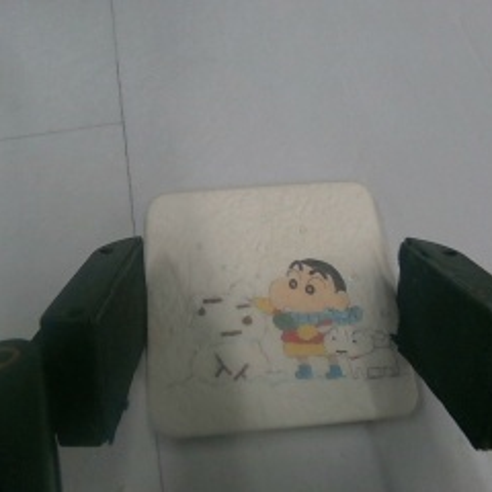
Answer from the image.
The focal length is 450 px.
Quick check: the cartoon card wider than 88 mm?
nope
